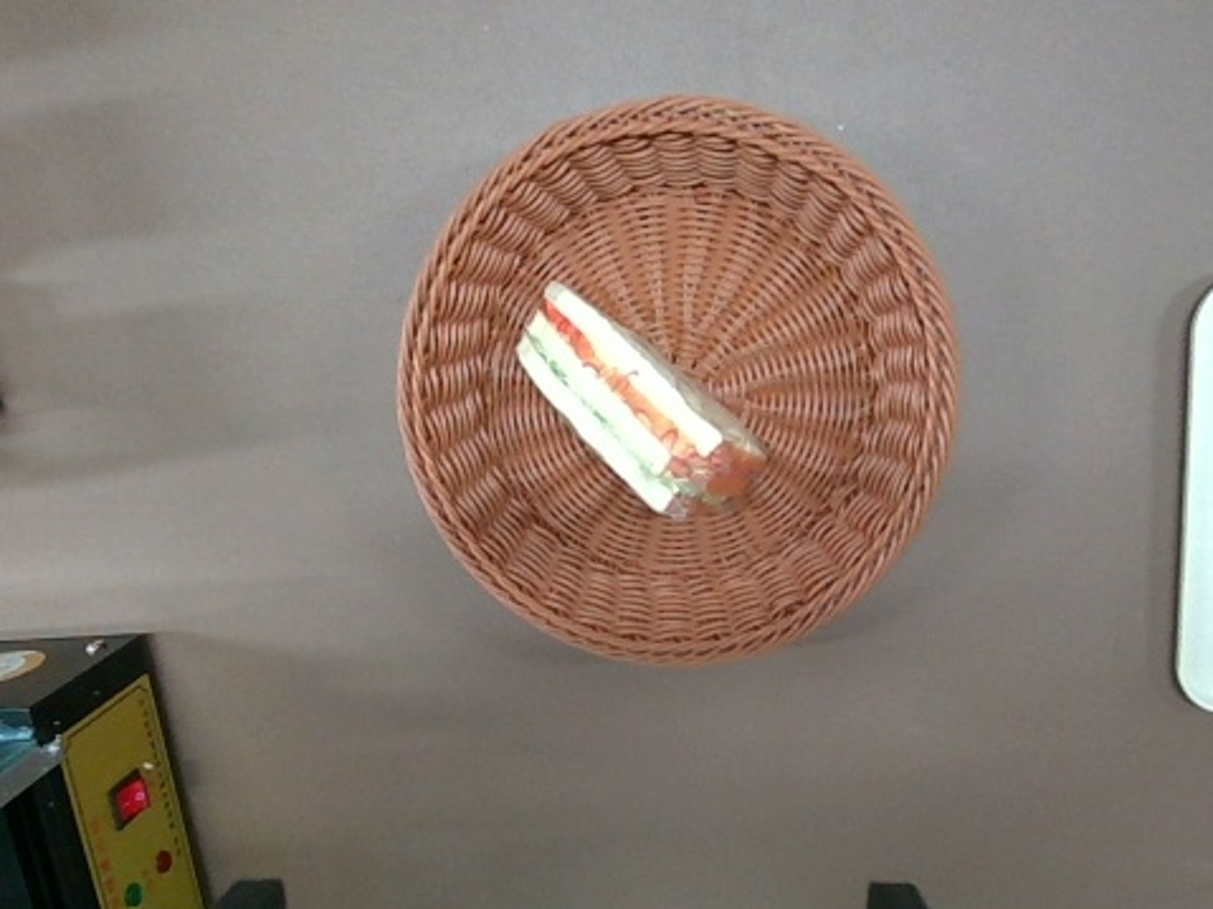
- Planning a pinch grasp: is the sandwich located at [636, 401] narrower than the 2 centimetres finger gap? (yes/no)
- no
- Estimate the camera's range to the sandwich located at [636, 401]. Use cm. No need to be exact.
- 47 centimetres or so.
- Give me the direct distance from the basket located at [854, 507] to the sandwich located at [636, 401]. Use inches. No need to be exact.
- They're about 6 inches apart.
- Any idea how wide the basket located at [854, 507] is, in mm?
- 292 millimetres or so.
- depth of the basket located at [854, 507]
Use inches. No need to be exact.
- It's roughly 22 inches from the lens.
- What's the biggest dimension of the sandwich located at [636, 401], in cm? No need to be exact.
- Estimated 14 centimetres.
